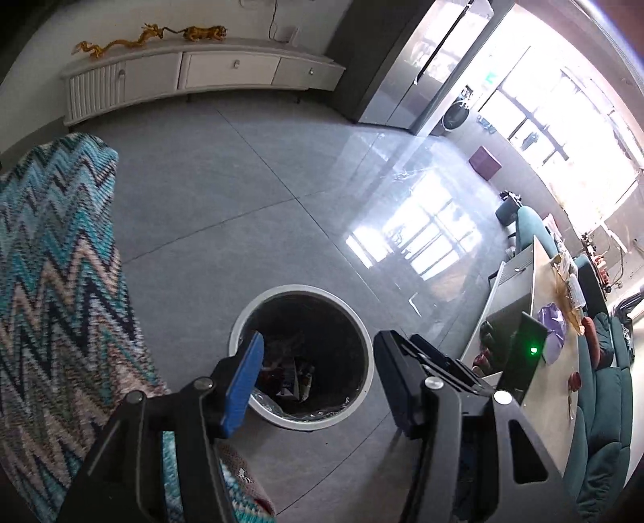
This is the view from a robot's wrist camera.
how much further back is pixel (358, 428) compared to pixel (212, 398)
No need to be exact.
50cm.
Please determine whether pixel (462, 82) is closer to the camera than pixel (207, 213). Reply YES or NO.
NO
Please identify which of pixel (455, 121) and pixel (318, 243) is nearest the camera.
That would be pixel (318, 243).
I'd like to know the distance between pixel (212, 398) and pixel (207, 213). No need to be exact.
The distance is about 79cm.
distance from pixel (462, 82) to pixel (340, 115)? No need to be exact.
Around 149cm, point to point.
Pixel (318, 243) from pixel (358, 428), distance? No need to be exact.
approx 61cm
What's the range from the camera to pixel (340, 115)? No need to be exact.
About 162cm from the camera.
